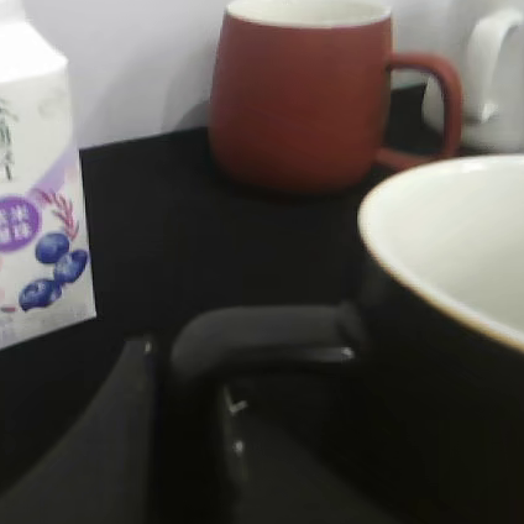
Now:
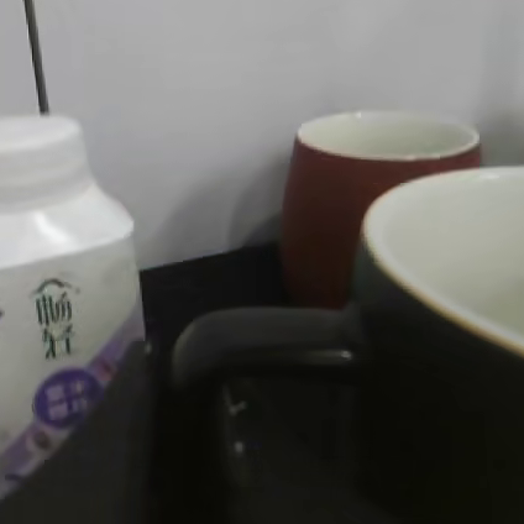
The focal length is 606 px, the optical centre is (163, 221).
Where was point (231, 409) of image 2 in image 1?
on the gripper
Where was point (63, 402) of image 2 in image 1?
[5, 227]
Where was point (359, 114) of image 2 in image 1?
out of view
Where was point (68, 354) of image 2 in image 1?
[8, 180]
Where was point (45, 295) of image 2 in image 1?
out of view
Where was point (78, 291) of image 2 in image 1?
[16, 118]
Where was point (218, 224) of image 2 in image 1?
[150, 106]
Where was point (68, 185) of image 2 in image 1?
[3, 16]
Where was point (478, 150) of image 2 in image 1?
[390, 20]
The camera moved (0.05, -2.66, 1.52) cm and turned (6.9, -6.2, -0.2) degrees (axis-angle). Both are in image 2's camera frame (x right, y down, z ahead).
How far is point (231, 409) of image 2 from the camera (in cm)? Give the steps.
Match in image 1: it moves with the camera, so can't triangulate
Depth by eye ~ 9.3 cm
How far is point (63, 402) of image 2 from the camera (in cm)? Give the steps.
Match in image 1: (5, 227)
Lens distortion: small
Corrected for the turn = (5, 227) rotated by (-6.9, 6.2, 0.2) degrees = (72, 299)
Shift in y = 299 - 402 = -103 px
Pixels from centre = 299 - 221 = 78 px
Depth = (focal length * move down - pixels from centre * move ahead) / shift = (606 * (-2.66) - 78 * 1.52) / (-103) = (-1611.96 - 118.56) / (-103) = -1730.52 / (-103) = 16.8 cm
